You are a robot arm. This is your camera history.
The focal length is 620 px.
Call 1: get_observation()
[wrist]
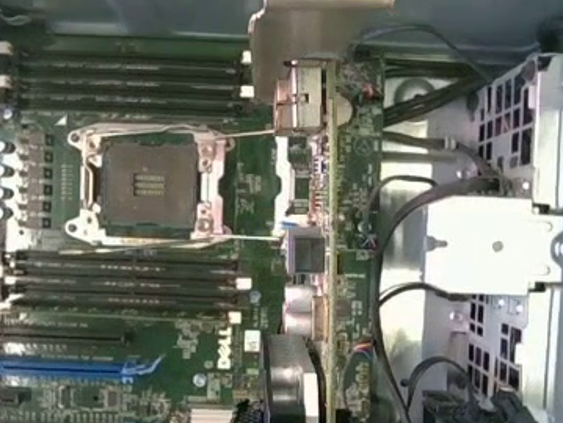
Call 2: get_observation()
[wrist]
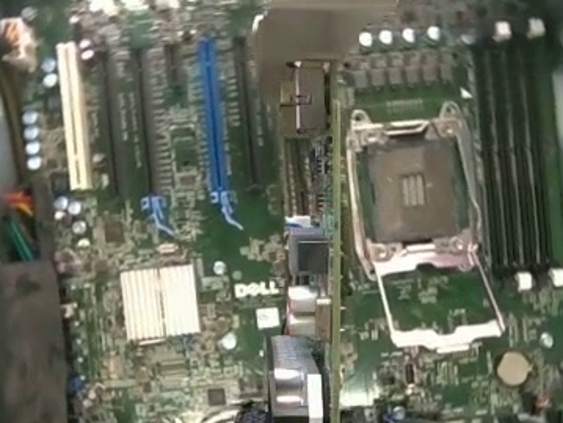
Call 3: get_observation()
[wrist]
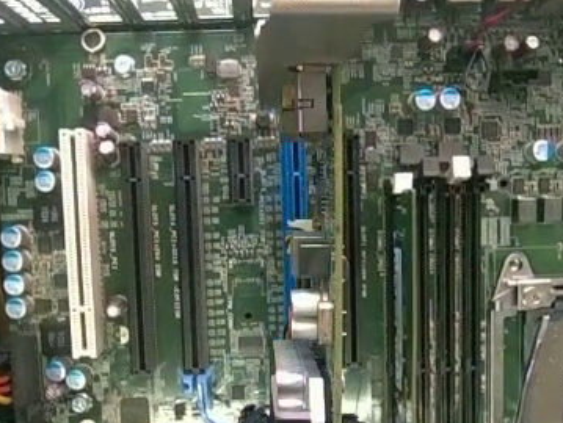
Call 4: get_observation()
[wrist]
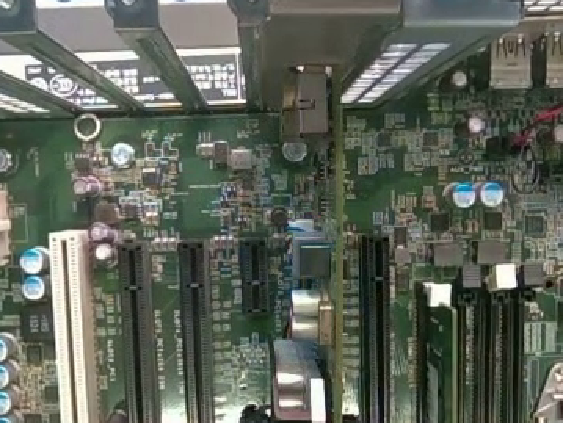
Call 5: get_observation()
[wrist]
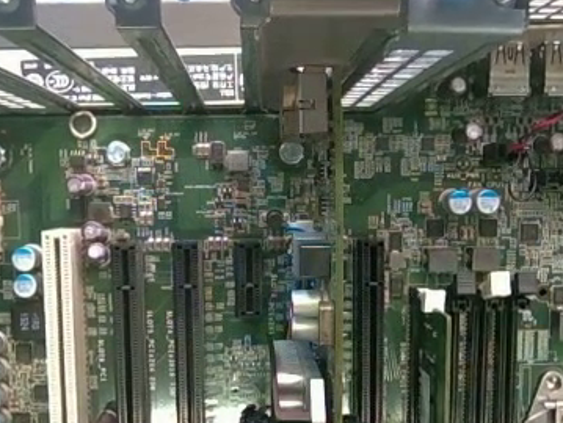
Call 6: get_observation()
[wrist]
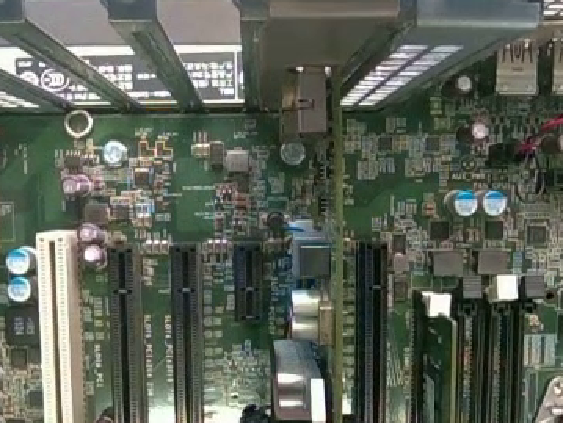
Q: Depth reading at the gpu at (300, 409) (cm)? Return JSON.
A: {"estimate_cm": 12.7}
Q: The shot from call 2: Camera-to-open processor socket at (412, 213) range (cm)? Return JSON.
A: {"estimate_cm": 37.6}
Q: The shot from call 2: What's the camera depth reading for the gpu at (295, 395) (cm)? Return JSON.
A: {"estimate_cm": 13.0}
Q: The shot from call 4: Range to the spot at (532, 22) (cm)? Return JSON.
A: {"estimate_cm": 18.4}
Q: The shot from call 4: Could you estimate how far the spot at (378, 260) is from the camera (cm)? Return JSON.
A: {"estimate_cm": 21.2}
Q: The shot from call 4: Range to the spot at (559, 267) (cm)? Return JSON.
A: {"estimate_cm": 21.7}
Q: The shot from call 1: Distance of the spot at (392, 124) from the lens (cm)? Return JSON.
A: {"estimate_cm": 40.3}
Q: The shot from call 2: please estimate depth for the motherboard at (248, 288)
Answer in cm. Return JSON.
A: {"estimate_cm": 37.3}
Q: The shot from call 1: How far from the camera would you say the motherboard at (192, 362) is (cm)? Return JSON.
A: {"estimate_cm": 38.2}
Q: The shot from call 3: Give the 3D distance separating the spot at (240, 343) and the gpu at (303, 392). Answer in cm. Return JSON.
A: {"estimate_cm": 11.6}
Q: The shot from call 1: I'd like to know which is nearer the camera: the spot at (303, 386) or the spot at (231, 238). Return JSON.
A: {"estimate": "spot at (303, 386)"}
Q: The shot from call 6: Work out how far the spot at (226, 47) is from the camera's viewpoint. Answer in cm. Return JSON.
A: {"estimate_cm": 20.6}
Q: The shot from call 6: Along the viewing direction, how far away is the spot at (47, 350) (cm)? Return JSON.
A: {"estimate_cm": 19.3}
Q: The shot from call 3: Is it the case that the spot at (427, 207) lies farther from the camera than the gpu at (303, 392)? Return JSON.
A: {"estimate": true}
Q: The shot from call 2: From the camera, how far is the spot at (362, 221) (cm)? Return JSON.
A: {"estimate_cm": 37.4}
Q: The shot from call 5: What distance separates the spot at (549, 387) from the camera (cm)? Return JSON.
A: {"estimate_cm": 21.7}
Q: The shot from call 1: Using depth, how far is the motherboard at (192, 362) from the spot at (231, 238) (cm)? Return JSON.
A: {"estimate_cm": 8.2}
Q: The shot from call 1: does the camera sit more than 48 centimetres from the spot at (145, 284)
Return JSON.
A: {"estimate": false}
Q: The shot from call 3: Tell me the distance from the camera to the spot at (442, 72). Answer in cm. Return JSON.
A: {"estimate_cm": 24.4}
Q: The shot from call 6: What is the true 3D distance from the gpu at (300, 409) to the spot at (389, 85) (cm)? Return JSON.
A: {"estimate_cm": 8.2}
